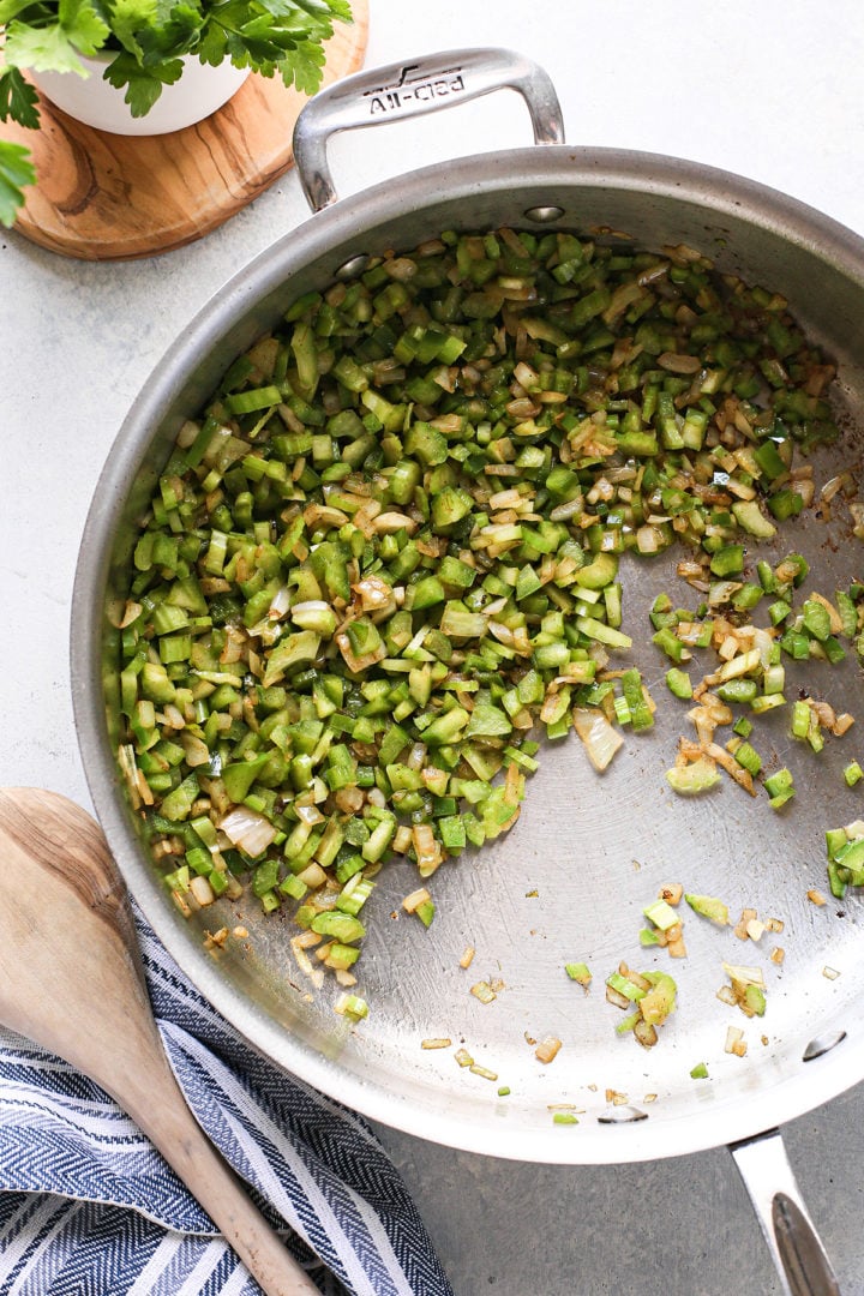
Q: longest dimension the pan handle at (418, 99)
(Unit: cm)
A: 9.1
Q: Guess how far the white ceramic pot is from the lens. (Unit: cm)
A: 66.0
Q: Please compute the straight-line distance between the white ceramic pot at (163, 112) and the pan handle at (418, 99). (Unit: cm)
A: 11.2
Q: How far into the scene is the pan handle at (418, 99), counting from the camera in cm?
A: 60.8
